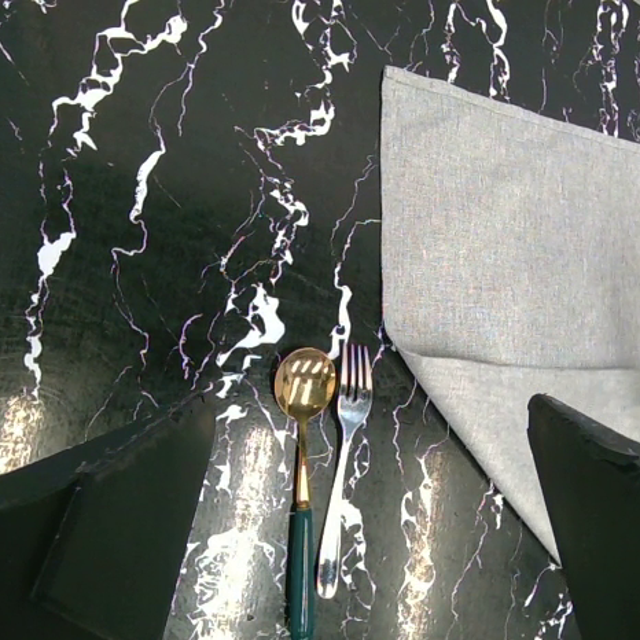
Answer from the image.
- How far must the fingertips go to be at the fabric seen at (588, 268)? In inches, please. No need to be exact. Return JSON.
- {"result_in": 15}
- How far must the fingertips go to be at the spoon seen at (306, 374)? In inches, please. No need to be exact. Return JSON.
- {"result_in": 8}
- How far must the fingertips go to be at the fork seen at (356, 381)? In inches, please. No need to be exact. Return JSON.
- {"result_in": 9}
